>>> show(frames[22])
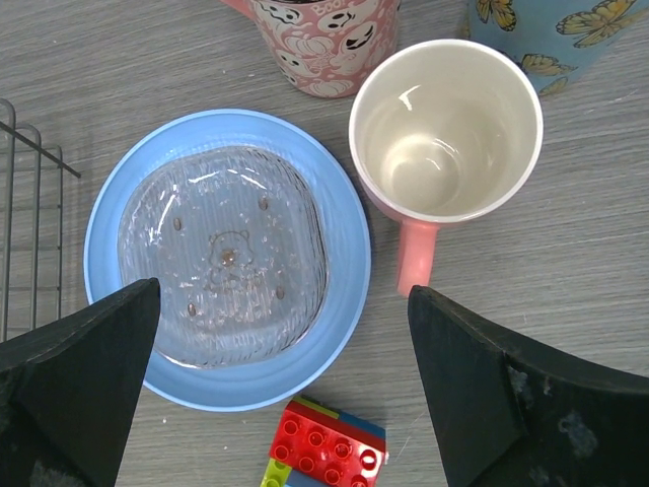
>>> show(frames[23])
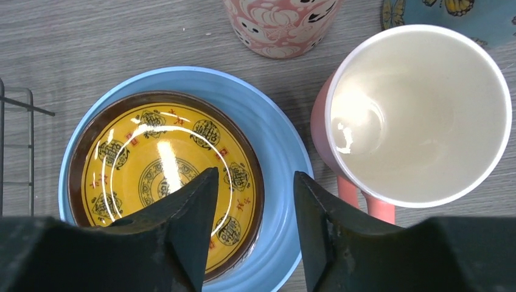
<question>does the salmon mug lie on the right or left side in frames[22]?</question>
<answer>Right</answer>
